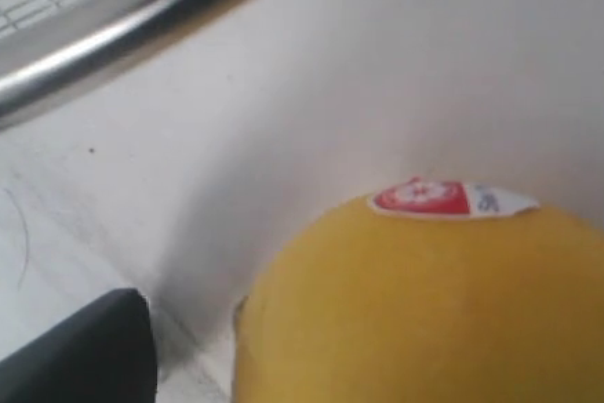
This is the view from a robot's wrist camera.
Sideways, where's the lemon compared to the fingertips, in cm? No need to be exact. right: 1
